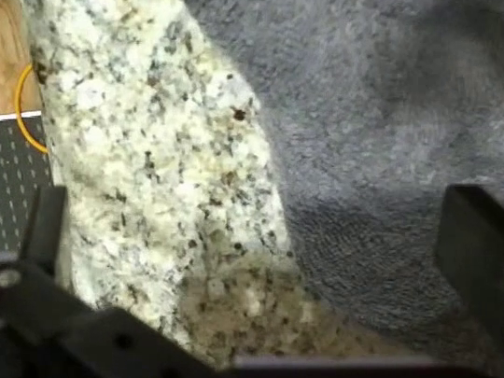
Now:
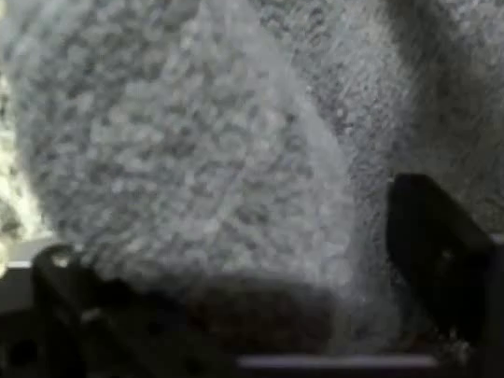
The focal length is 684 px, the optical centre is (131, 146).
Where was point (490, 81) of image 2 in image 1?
out of view
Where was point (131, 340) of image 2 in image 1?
on the gripper
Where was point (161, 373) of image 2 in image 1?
on the gripper
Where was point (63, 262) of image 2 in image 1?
on the gripper
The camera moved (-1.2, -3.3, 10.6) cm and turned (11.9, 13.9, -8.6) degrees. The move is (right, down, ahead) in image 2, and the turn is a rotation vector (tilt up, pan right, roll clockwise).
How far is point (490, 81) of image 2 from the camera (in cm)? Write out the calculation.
Same point in image 1: out of view, so can't triangulate
Depth by eye ~ 16.2 cm
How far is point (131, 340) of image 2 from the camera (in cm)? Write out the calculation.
Same point in image 1: it moves with the camera, so can't triangulate
Depth by eye ~ 9.2 cm
